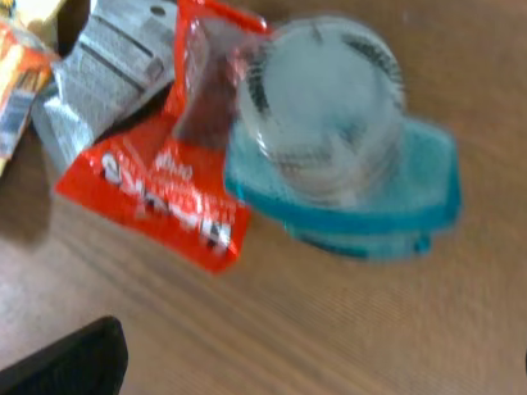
> Which lateral direction decreases the gripper's distance from the silver packet at (110,68)?
Left.
> Which side of the frame must the red packet at (162,190) be shifted toward so it is in line with the gripper?
Right.
> Which direction in the image, down or up, should the silver packet at (110,68) be moved toward the red packet at (162,190)?
Down.
